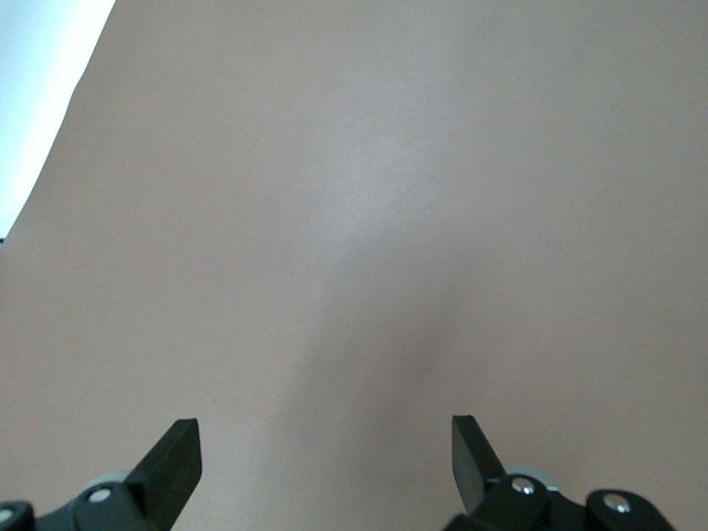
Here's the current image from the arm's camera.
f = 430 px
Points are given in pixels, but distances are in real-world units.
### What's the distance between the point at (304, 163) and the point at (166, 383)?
29.1 centimeters

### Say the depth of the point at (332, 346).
46.9 centimeters

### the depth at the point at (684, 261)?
44.5 centimeters

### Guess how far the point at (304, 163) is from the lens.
46.0 centimeters

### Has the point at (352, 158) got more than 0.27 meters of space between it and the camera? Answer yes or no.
Yes

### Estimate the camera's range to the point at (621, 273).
45.0 centimeters

